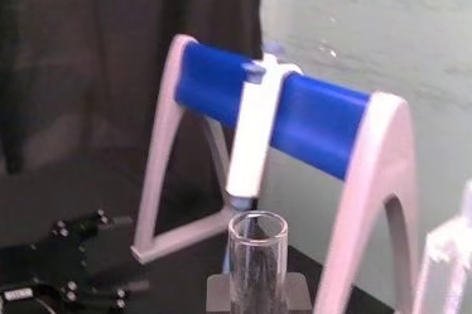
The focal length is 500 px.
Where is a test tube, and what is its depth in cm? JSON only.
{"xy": [260, 300], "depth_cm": 14.1}
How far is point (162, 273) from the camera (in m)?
0.60
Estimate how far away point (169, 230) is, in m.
0.69
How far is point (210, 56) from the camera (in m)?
0.52
